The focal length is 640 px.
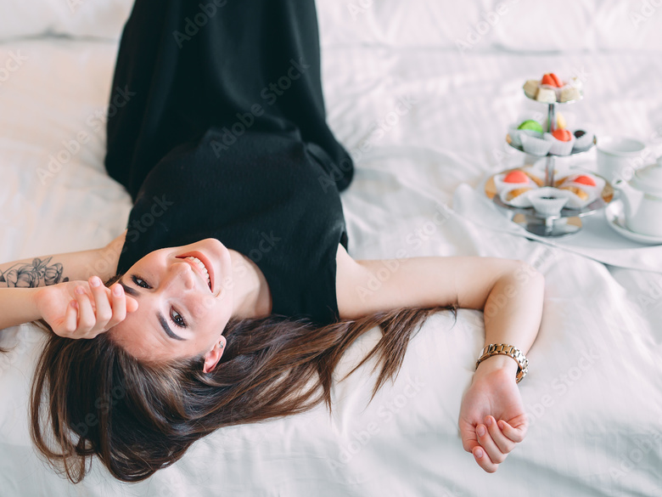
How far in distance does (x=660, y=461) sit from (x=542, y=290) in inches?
12.6

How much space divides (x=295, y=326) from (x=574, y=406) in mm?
460

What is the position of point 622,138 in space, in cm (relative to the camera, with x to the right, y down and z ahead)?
(64, -24, 143)

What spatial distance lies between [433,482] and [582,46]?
1449 mm

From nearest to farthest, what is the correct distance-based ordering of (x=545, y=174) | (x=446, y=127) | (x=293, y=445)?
1. (x=293, y=445)
2. (x=545, y=174)
3. (x=446, y=127)

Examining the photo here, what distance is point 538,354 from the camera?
3.48 feet

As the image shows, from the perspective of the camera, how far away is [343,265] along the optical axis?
1151 millimetres

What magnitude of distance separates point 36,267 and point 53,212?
27cm

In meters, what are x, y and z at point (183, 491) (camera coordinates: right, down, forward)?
(-0.22, 0.36, 0.95)

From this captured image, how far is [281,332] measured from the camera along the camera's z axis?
43.2 inches

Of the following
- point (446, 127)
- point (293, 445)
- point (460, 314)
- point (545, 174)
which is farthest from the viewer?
point (446, 127)

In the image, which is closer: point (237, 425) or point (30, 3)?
point (237, 425)

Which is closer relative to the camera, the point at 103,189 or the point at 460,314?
the point at 460,314

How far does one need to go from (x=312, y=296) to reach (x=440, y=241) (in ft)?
1.05

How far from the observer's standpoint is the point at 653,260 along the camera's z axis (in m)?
1.22

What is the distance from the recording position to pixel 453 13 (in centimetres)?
190

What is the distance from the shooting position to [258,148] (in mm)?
1357

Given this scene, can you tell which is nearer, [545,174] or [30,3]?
[545,174]

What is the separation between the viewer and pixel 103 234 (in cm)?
130

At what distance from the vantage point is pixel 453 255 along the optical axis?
1.28 meters

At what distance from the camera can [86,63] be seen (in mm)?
1785

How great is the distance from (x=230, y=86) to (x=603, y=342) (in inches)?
36.9

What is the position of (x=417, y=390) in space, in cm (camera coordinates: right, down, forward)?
(13, 22, 100)
